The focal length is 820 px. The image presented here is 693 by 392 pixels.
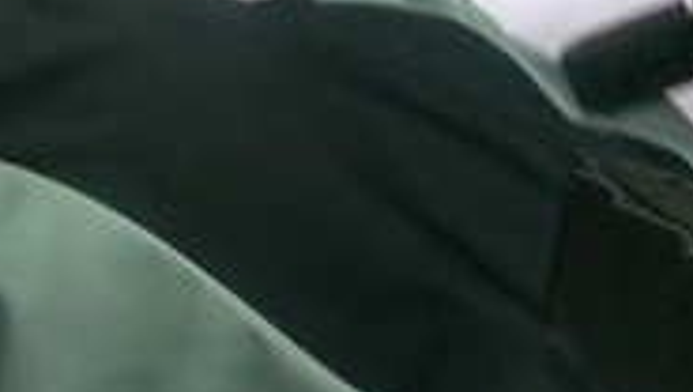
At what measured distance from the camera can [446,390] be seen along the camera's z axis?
0.211 meters

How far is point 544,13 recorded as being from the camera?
1.338 ft

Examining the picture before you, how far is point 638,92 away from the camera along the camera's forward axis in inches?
11.14

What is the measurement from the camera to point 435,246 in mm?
236

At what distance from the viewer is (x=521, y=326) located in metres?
0.225

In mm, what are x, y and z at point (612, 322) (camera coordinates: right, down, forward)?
(27, 13, 94)

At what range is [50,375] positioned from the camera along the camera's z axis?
16.5 cm

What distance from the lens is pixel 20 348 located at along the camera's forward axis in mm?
164

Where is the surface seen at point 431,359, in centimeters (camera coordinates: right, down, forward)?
(2.0, 4.1, 21.4)

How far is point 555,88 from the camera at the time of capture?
0.288 meters

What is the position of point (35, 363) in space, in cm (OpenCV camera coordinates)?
(-6.5, 3.6, 16.4)

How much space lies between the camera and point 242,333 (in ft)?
0.565
